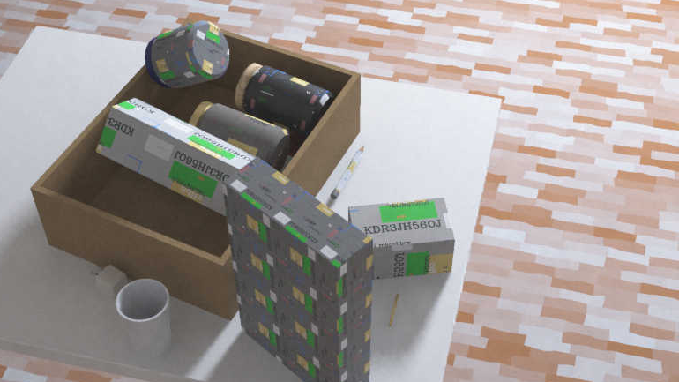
Say the depth of the box at (171, 152).

approx. 1.41 metres

Can you estimate how far the cup at (145, 306) is from the jar at (281, 99)?

approx. 0.36 metres

Camera-wise, the surface at (557, 333) or the cup at (145, 306), which is closer?

the cup at (145, 306)

Distance from camera: which is greater, the surface at (505, 162) or the jar at (281, 99)?

the surface at (505, 162)

Checking: how far is the surface at (216, 228) from the box at (171, 152)?

approx. 0.16 metres

Tell me the distance from the viewpoint to the surface at (277, 240).

approx. 1.17 metres

